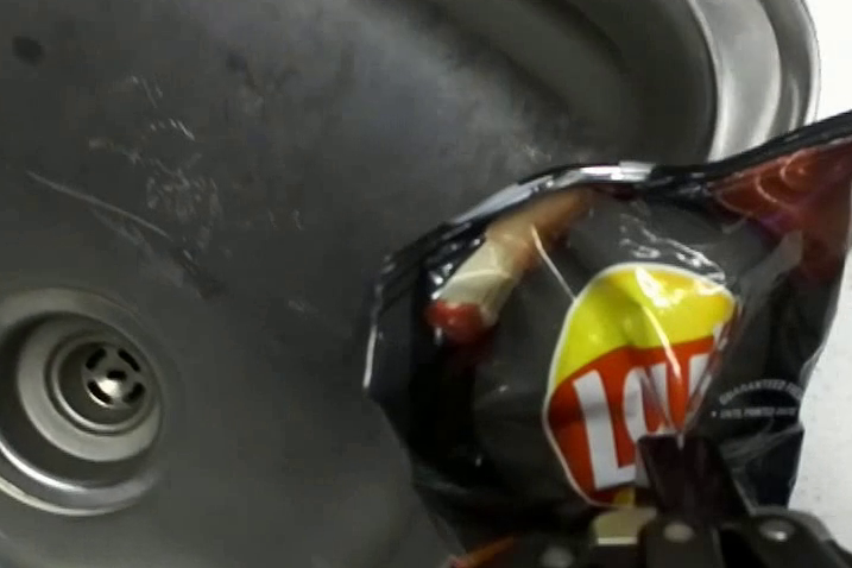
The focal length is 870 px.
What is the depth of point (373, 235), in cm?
40.2
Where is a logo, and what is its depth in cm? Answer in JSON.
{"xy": [648, 317], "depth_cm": 16.0}
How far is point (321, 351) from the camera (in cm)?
41.8
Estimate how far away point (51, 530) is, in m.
0.44
